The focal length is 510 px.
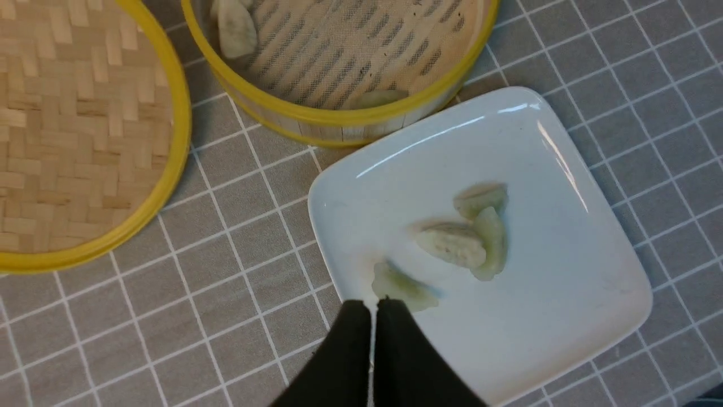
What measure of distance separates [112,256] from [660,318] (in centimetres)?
47.1

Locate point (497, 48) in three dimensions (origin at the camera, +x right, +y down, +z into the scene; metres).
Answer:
(0.126, -0.152, 0.483)

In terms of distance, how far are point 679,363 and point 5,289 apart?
0.570 metres

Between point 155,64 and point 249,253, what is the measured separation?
0.576ft

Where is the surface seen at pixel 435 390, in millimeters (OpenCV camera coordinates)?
(11, 27, 78)

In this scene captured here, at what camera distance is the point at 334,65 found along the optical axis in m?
0.446

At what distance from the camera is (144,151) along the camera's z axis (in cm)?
43.6

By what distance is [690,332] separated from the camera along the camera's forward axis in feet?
1.437

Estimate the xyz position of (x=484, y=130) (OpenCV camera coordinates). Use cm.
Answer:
(10.8, -7.2, 45.9)

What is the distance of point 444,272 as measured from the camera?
0.437 metres

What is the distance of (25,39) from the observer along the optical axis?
16.69 inches

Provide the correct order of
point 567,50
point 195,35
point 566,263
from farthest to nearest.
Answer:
point 567,50 → point 566,263 → point 195,35

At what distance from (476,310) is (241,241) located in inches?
8.23

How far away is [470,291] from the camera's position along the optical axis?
435mm

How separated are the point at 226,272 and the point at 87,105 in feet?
0.606

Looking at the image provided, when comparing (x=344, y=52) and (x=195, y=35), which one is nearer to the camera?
(x=195, y=35)

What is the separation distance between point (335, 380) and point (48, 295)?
435 mm

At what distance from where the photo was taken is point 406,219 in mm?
444

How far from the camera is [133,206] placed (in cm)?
43.4

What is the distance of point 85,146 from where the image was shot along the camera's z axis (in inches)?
17.22

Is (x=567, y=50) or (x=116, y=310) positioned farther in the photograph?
(x=567, y=50)

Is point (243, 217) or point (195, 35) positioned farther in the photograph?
point (243, 217)

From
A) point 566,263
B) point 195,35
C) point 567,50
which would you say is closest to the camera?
point 195,35
